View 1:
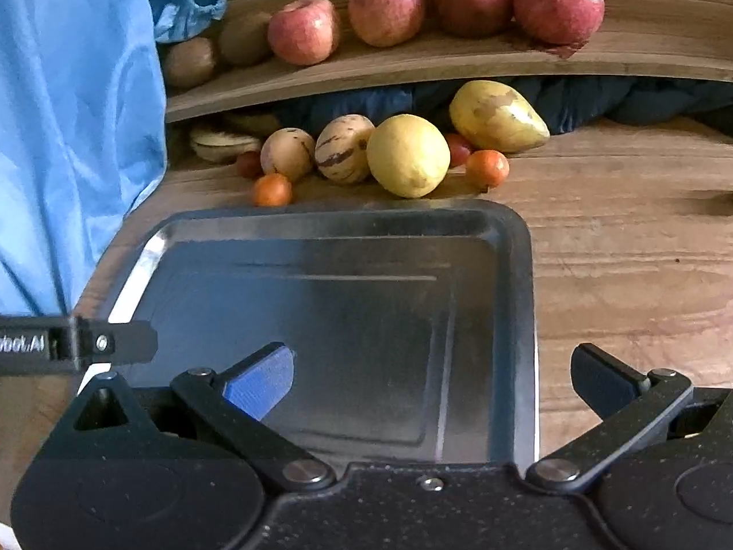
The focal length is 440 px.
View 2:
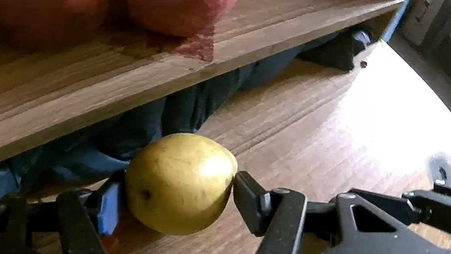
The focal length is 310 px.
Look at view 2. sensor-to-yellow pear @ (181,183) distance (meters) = 0.120
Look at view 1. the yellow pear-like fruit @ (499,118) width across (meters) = 0.065
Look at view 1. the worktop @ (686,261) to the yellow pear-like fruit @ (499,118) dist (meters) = 0.153
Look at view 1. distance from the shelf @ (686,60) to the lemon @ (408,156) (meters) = 0.220
